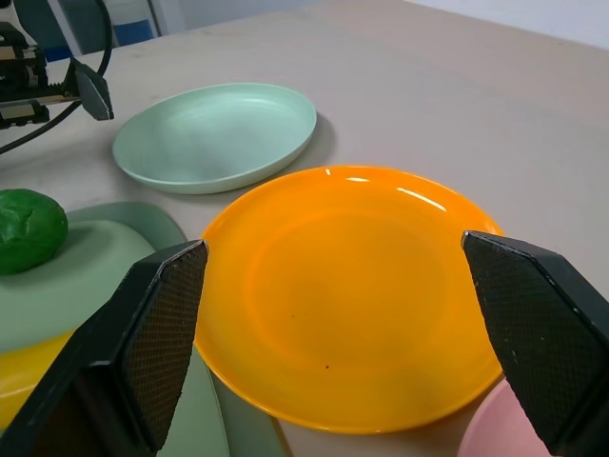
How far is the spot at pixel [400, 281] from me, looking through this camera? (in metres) 0.231
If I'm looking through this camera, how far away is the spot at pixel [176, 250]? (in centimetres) 8.6
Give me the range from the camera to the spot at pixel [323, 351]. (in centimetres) 20.1
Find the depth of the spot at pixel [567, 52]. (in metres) 0.481
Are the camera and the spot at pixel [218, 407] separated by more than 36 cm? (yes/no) No.
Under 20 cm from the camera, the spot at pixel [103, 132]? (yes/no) No.
